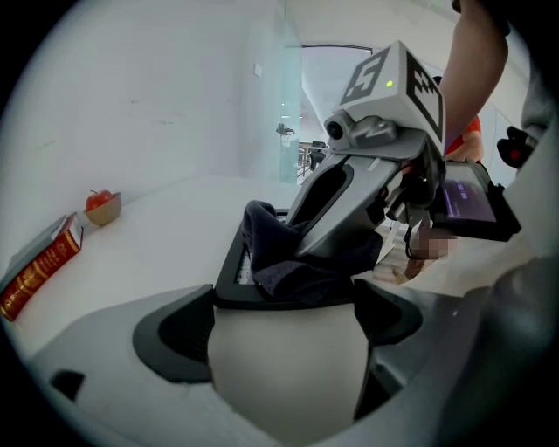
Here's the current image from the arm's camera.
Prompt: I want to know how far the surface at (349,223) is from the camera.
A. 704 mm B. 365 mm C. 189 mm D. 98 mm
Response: D

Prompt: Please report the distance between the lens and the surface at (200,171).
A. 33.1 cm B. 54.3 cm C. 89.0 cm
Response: B

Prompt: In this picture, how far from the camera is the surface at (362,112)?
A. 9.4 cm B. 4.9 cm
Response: A

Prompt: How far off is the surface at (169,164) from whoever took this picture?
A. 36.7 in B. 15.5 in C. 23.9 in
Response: B

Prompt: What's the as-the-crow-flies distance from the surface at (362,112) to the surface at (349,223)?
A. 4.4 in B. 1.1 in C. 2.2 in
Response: A

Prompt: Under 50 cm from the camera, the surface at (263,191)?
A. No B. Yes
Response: B

